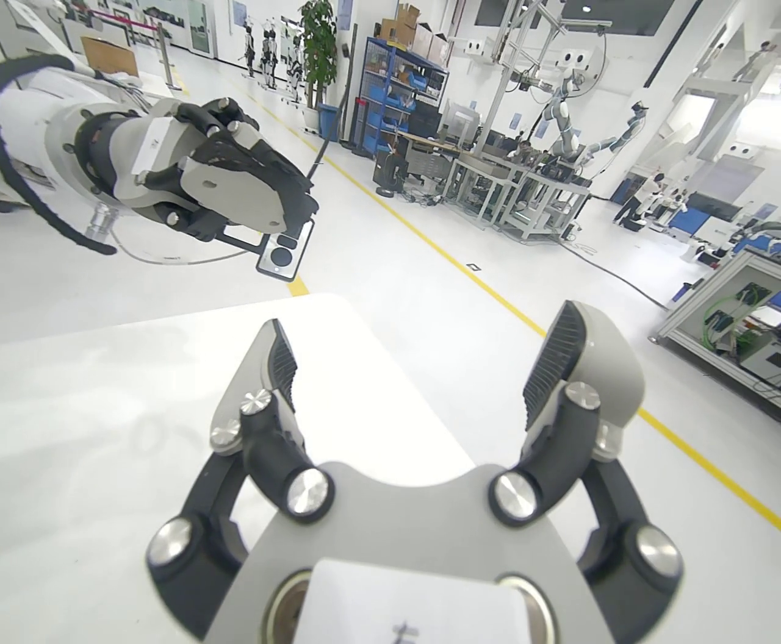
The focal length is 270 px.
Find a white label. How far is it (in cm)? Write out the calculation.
Position in the image: (354, 602)
Endpoints: (304, 601), (523, 601)
Apparent span = 523 - 304 = 219 px
Real span ≈ 3.5 cm
Distance = focal length · real span / apparent span = 270 · 3.5 / 219 = 4.3 cm
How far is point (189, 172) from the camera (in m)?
0.127
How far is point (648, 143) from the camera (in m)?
4.815
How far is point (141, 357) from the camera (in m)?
0.402
